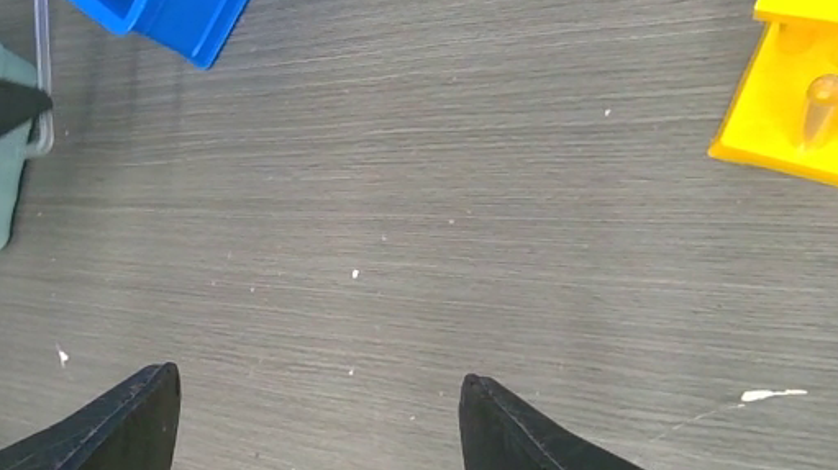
### A person stands in front of the camera, facing it. Which of their hands, right or left, is nearer to the yellow holed rack at (761, 140)?
left

### Looking at a transparency of this image from the side where it reads correctly, is the yellow holed rack at (761, 140) to the left or right?
right

